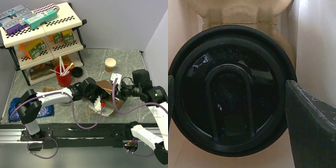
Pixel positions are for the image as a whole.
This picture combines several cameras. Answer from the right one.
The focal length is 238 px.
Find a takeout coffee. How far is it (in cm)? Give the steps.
Pixel: (231, 83)
Opposite edges: (217, 154), (241, 26)
Size in the image = sqrt((241 - 217)**2 + (154 - 26)**2) = 130 px
Physical size ~ 8.0 cm
Depth = focal length * physical size / size in the image = 238 * 8.0 / 130 = 14.6 cm
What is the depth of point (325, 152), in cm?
8.0
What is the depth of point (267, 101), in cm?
14.6
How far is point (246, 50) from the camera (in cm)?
14.6
